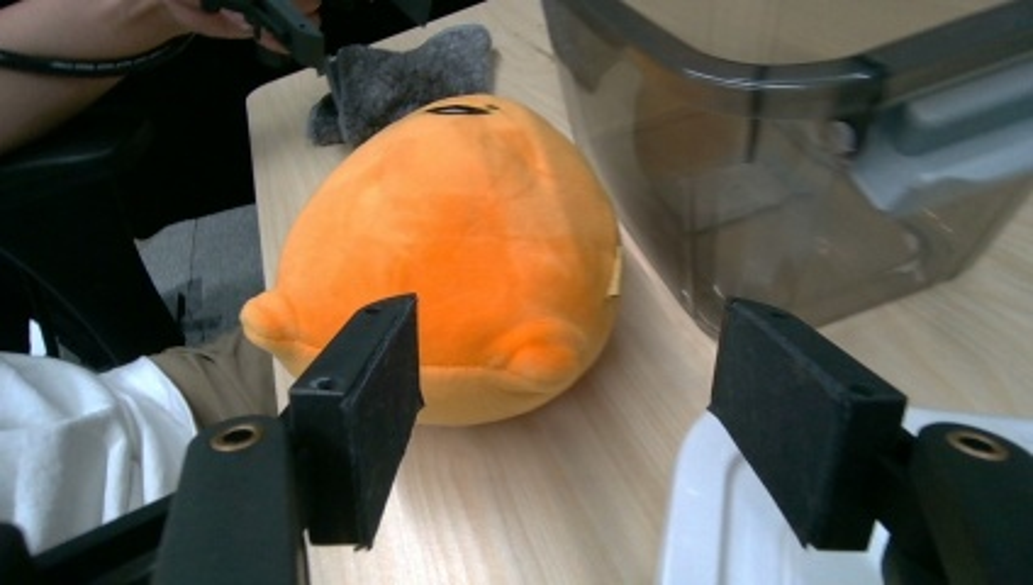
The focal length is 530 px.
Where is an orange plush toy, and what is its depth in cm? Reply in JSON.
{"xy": [456, 215], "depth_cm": 16.4}
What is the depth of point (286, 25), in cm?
28.9
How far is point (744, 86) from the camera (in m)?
0.12
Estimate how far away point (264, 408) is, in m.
0.38
